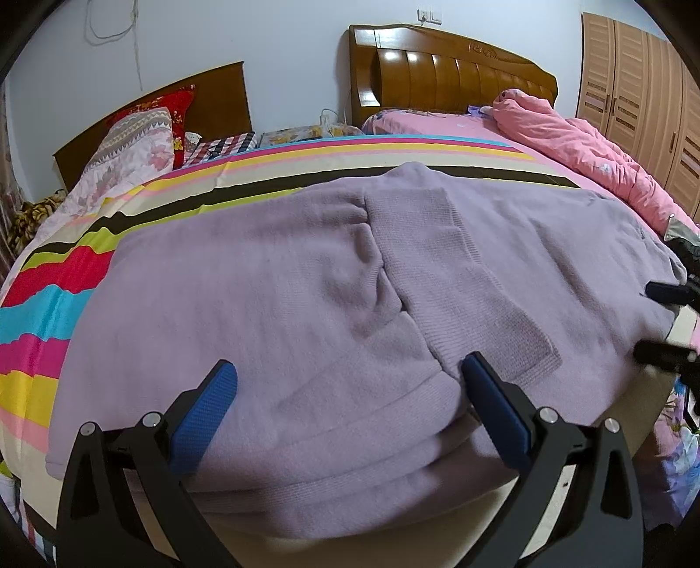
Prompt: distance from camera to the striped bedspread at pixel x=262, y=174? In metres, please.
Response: The striped bedspread at pixel x=262, y=174 sits about 0.325 metres away.

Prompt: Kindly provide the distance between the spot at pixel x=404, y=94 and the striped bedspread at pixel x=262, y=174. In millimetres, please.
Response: 1382 millimetres

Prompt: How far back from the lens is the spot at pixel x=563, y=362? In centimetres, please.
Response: I'd say 11.0 centimetres.

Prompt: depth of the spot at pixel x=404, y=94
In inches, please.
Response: About 48.4 inches.

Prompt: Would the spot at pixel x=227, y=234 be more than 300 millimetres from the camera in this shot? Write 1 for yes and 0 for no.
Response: 0

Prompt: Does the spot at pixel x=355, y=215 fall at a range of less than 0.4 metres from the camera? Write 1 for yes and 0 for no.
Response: 1

